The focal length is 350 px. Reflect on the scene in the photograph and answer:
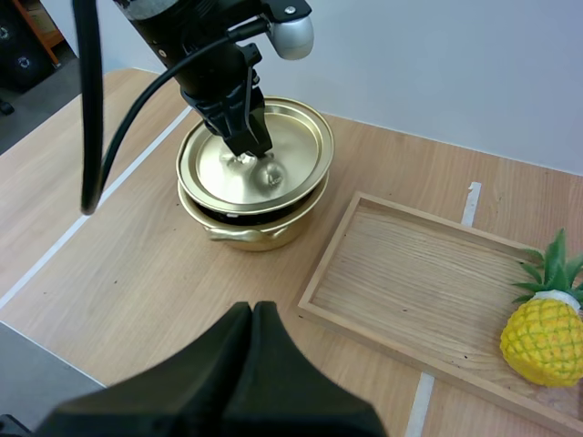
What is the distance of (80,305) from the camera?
15.24 inches

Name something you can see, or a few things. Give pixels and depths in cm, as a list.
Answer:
- lid (291, 151): 37.5 cm

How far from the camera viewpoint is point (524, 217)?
1.336 ft

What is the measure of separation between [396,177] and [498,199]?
0.124m

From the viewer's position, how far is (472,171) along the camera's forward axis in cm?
45.3

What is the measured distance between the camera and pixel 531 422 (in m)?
0.291

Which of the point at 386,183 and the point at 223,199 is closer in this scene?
the point at 223,199

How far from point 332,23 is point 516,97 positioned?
23.1 cm

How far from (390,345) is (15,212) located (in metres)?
0.509

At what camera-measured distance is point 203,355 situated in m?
0.078

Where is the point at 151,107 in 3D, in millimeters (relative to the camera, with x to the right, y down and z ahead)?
(-242, -192, 589)

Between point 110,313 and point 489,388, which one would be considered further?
point 110,313

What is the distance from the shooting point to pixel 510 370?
1.008ft

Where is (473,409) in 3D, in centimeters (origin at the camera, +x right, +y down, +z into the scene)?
(15.2, 16.1, 29.9)

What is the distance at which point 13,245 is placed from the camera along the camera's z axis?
1.458 feet

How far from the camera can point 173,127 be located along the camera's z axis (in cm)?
55.6

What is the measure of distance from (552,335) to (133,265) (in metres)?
0.414
